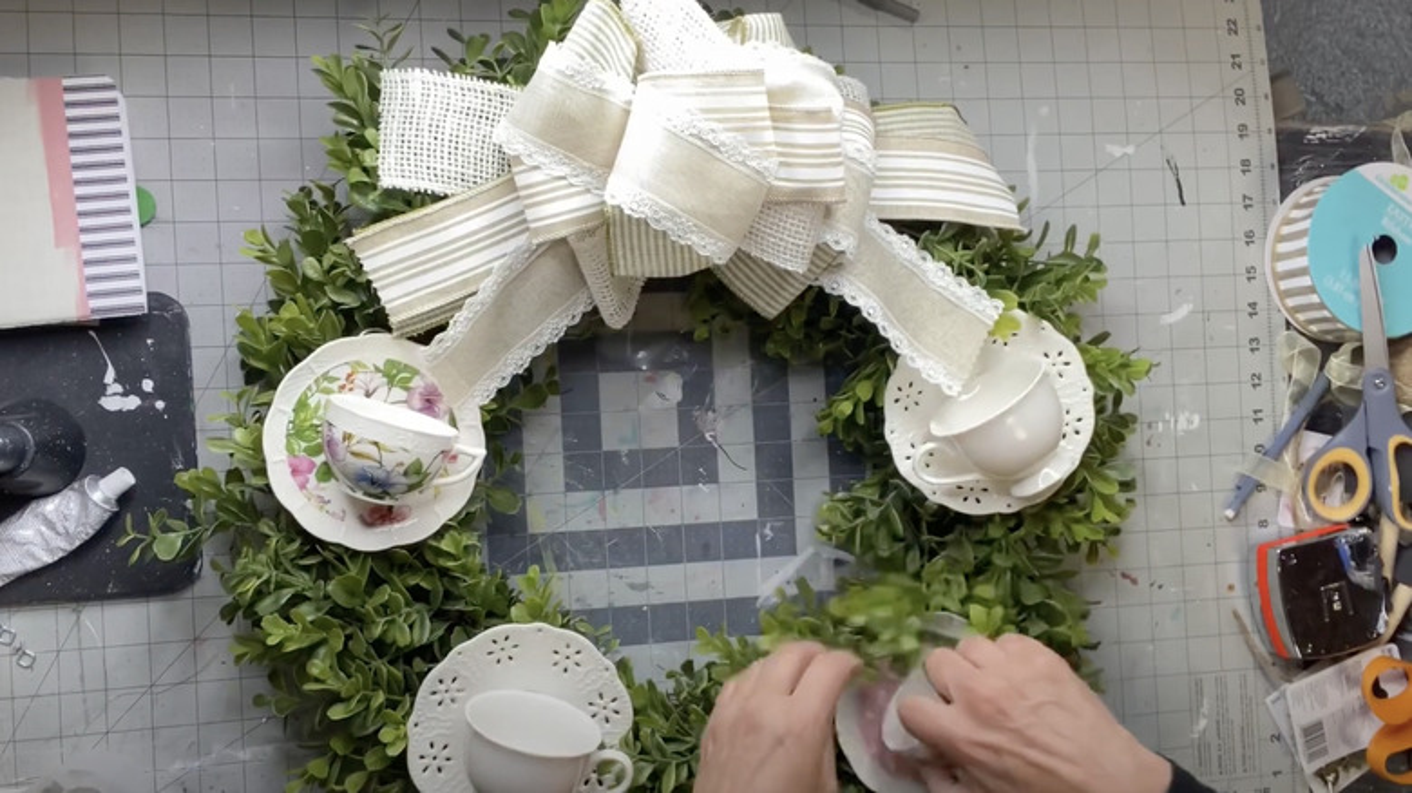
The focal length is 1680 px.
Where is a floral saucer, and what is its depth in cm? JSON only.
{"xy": [306, 444], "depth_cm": 114.8}
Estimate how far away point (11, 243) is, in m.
1.190
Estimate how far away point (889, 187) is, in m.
1.214
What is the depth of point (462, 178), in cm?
117.2
